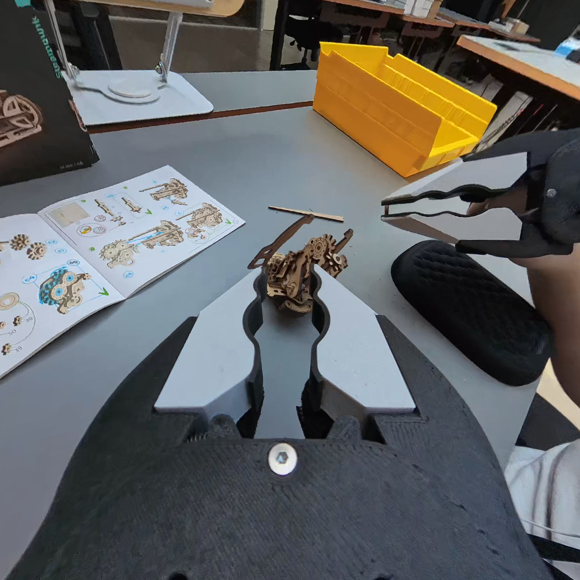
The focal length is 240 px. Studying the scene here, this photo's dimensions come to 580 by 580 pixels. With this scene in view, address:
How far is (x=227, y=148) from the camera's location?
37.6 cm

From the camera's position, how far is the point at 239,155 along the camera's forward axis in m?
0.37

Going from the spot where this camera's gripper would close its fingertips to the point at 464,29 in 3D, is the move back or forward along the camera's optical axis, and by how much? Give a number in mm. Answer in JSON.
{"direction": "forward", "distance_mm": 2911}

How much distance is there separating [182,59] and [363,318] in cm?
348.2

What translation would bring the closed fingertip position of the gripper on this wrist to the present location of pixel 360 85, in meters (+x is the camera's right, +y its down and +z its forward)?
(0.122, -0.339, 0.267)

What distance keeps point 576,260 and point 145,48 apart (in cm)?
363.9

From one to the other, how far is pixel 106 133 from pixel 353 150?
0.40m

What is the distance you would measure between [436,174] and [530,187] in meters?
0.07

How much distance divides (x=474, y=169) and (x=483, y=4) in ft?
22.47

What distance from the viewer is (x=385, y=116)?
410 millimetres

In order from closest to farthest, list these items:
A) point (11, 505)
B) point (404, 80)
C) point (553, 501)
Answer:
1. point (11, 505)
2. point (553, 501)
3. point (404, 80)

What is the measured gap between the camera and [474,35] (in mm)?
3258

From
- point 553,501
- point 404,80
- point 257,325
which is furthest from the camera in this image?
point 404,80

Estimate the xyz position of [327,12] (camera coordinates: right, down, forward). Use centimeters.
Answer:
(26.1, -195.9, 171.7)

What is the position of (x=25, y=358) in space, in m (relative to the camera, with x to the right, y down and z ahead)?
(-0.188, 0.049, 0.173)

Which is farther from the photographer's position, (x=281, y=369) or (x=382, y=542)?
(x=281, y=369)

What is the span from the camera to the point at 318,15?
5.663 ft

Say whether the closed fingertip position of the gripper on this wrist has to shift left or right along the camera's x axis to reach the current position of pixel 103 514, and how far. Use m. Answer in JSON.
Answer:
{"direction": "left", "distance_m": 0.032}

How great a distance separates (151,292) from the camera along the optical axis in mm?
225

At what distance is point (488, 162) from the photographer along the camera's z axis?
7.37 inches

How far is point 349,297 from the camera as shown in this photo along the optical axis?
105 millimetres

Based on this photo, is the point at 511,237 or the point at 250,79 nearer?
the point at 511,237

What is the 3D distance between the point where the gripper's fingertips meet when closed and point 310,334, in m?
0.10

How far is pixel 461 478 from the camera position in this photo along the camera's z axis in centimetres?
5.0

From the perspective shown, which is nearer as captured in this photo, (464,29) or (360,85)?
(360,85)

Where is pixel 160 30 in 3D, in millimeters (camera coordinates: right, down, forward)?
(-1476, -2957, 2775)

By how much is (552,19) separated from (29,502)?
911.6 cm
